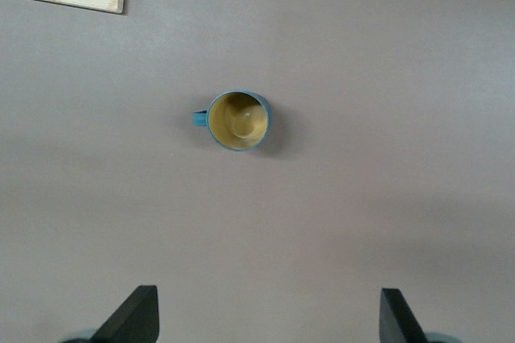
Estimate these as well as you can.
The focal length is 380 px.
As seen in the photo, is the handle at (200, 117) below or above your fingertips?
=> above
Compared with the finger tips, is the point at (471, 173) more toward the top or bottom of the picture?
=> top
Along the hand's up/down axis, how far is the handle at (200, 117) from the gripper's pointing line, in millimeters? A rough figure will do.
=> 74 millimetres up
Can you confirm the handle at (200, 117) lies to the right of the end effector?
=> no
